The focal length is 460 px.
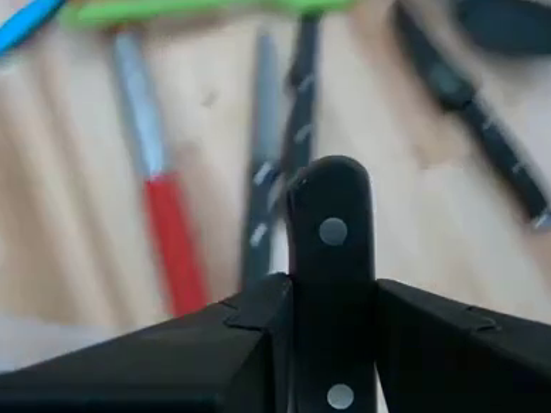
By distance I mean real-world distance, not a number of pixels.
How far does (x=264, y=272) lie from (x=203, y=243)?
0.040 meters

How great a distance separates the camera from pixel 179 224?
0.874ft

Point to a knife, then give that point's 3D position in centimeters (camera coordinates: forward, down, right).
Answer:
(327, 269), at (9.6, 1.3, 1.1)

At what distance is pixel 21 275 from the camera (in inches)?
9.84

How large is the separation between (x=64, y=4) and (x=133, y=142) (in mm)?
106

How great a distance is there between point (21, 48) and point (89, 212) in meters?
0.118

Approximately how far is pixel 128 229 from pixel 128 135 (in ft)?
0.201

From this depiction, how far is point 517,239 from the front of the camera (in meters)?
0.318

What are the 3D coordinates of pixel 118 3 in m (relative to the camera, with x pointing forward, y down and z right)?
(0.296, -0.129, -0.100)

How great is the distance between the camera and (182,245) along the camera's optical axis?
0.264m

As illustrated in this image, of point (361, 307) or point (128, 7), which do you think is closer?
point (361, 307)

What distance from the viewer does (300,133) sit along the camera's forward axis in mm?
299

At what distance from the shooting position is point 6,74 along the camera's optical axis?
0.286 m

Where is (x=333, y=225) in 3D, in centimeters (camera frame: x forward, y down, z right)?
(9.5, 0.4, 1.2)

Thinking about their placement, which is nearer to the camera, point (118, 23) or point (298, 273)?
point (298, 273)

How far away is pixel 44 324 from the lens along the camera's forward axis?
0.244 m

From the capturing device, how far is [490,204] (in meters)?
0.323
